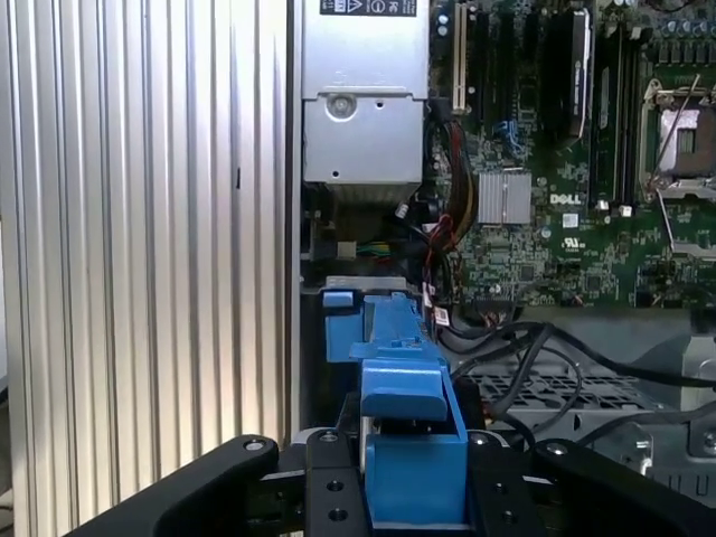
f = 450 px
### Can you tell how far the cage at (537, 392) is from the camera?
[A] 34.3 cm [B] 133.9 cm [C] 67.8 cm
[A]

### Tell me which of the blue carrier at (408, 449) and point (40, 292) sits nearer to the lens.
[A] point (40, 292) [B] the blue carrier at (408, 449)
[B]

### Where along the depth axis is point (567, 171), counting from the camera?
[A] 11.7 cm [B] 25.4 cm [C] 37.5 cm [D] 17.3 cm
[C]

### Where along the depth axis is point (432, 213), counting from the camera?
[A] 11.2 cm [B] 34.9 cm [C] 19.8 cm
[B]

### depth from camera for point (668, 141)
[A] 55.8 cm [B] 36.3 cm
[B]

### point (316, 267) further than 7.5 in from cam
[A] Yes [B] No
[A]

